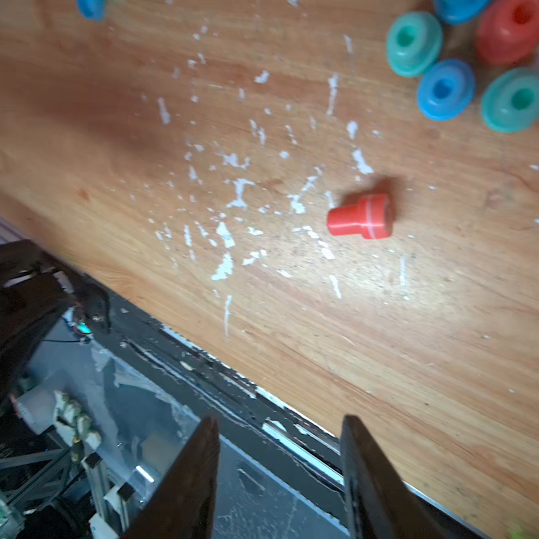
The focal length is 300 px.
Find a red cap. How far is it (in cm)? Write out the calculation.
Location: (365, 218)
Opposite edges: (327, 218), (392, 215)
Apparent size = √((392 - 327)² + (218 - 215)²) = 65 px
Physical size ≈ 4.2 cm
Depth = focal length × physical size / apparent size = 300 × 4.2 / 65 = 19.4 cm
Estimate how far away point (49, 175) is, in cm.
38.8
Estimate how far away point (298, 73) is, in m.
0.20
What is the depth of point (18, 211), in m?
0.47
